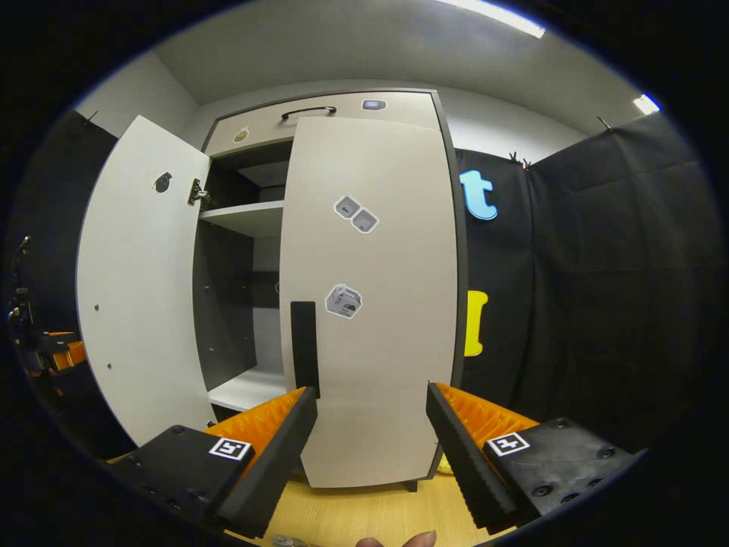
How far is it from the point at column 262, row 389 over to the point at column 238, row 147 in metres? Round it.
Around 0.62 m
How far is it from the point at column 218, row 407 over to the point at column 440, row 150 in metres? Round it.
Around 0.76 m
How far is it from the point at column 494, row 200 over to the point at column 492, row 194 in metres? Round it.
Around 0.03 m
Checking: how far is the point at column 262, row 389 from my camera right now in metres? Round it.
Around 0.49 m
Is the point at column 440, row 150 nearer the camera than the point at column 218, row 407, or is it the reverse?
The point at column 440, row 150
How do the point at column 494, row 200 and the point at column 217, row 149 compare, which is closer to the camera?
The point at column 217, row 149
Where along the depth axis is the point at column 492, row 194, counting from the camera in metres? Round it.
Around 0.96 m
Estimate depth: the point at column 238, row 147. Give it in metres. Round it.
Around 0.39 m
